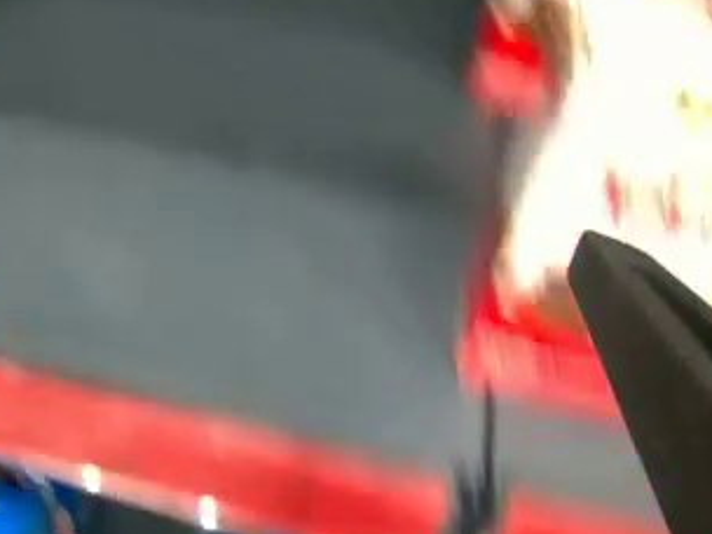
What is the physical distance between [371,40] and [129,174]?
0.578 ft

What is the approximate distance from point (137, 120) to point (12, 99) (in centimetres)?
6.7

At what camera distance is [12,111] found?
14.72 inches

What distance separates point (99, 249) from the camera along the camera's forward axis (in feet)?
1.059

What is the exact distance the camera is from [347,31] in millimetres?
461

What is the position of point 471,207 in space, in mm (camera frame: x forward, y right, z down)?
(378, 53, -28)

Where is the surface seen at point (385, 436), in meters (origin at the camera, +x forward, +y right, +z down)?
(0.290, 0.010, 0.063)

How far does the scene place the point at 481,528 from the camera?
0.943 ft

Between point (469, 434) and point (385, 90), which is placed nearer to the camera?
point (469, 434)

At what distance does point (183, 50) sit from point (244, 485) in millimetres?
257

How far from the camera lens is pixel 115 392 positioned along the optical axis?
11.25 inches

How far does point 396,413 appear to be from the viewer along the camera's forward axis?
0.974 feet

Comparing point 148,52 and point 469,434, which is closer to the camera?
point 469,434

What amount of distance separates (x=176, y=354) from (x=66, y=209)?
0.309 feet

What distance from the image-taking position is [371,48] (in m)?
0.453

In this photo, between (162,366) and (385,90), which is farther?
(385,90)

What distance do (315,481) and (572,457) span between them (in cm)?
9.4

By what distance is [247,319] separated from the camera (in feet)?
1.024

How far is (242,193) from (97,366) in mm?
114

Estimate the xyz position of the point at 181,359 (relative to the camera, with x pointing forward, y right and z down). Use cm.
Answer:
(29.6, -6.9, 3.6)

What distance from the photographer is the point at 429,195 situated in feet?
1.243
